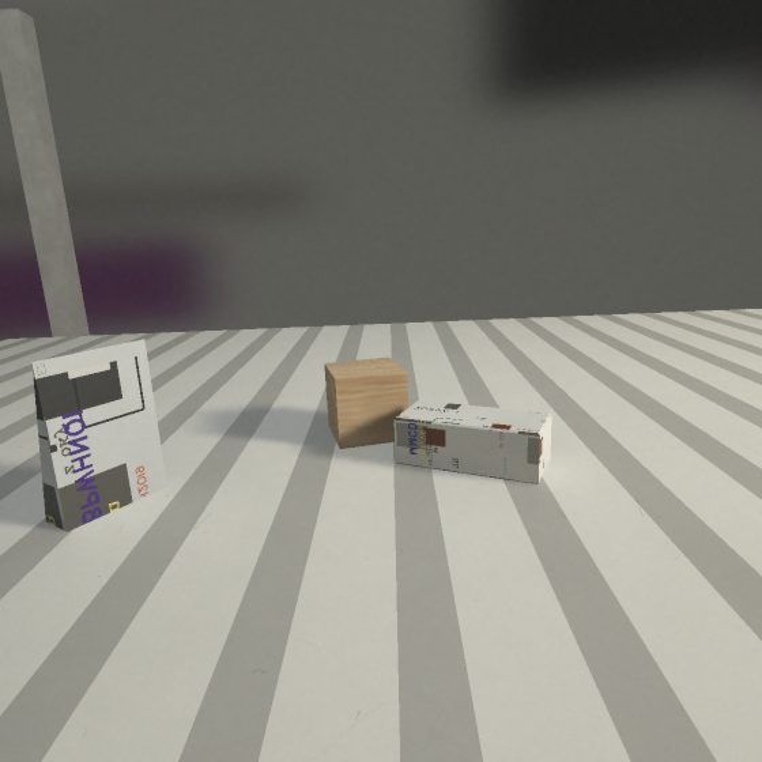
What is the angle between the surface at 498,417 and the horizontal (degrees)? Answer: 0 degrees.
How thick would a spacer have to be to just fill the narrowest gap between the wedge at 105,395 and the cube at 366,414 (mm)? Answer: 83 millimeters.
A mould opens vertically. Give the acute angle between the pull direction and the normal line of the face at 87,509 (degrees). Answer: 90 degrees.
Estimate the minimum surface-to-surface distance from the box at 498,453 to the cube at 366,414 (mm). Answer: 6 millimeters.
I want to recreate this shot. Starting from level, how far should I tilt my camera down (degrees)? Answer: 15 degrees.
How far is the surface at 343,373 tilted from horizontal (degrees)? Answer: 2 degrees.
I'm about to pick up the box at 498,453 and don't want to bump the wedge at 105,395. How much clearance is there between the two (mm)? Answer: 104 millimeters.
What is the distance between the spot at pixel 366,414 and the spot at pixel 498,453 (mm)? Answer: 74 millimeters.
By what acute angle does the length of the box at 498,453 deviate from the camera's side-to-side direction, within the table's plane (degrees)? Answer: 25 degrees.
